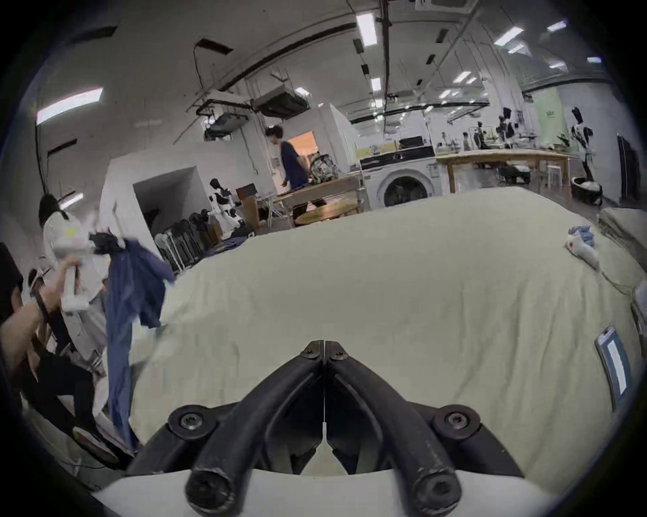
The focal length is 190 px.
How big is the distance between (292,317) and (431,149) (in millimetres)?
1432

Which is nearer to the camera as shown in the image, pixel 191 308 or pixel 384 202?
pixel 191 308

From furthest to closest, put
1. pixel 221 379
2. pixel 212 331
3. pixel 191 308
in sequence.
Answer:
pixel 191 308 > pixel 212 331 > pixel 221 379

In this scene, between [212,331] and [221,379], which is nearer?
[221,379]

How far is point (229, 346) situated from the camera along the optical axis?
363mm

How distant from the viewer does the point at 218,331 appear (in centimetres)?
42.3

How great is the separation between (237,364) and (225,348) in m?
0.070

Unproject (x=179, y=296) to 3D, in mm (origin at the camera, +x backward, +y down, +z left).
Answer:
(-708, 174, 657)

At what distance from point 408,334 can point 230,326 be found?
0.402m

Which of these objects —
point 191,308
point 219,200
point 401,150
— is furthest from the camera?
point 219,200

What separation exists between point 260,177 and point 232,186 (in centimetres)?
108.5

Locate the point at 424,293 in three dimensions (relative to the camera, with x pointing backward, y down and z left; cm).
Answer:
(-33.5, 6.6, -19.5)

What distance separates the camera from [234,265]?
81.8 centimetres

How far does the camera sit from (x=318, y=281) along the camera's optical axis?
0.498 metres

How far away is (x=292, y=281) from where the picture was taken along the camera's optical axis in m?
0.541

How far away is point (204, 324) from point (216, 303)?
9.7 cm

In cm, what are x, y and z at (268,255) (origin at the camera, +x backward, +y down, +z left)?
(-80.6, -1.2, 23.9)

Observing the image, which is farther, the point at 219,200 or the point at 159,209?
the point at 159,209

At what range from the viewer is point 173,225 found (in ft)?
12.062

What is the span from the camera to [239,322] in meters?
0.434

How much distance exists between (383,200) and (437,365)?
137.9 cm

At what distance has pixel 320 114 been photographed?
5129 mm

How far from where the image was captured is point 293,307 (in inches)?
16.84
